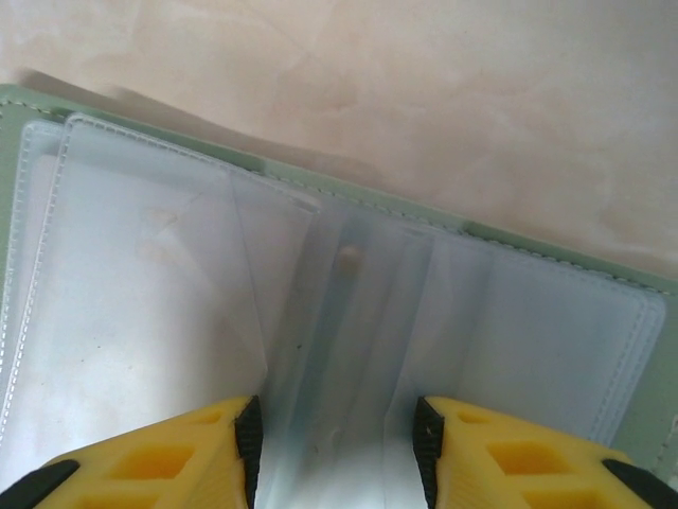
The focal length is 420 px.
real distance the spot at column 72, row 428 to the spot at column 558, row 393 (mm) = 109
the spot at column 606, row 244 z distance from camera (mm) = 87
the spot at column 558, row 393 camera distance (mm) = 87
